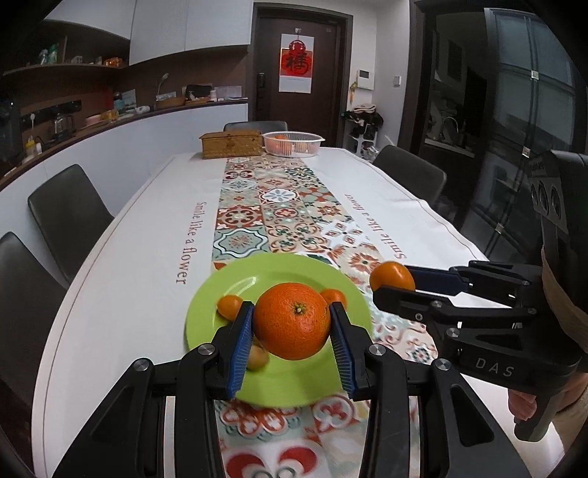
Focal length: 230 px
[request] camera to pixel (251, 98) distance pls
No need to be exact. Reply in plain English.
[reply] Roughly 170 cm.
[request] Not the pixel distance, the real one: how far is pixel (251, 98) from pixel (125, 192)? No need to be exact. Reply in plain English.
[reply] Best guess: 135 cm.
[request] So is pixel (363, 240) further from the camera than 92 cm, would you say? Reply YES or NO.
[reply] NO
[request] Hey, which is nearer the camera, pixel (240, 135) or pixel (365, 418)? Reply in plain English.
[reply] Pixel (365, 418) is closer.
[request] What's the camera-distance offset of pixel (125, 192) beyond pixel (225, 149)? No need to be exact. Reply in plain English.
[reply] Around 32 cm, I think.
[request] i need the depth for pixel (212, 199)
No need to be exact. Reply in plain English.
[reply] Its depth is about 53 cm.
